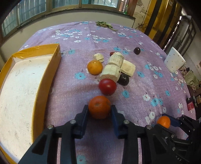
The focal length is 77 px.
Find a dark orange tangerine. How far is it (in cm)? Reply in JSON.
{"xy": [99, 107], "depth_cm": 10.3}
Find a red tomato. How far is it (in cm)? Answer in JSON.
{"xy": [107, 86], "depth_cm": 13.1}
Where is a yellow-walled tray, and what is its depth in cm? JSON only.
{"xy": [41, 80], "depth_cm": 9.8}
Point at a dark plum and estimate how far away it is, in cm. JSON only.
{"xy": [123, 79], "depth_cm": 15.2}
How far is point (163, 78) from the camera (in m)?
0.206
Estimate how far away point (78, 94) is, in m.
0.139
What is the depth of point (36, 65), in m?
0.158
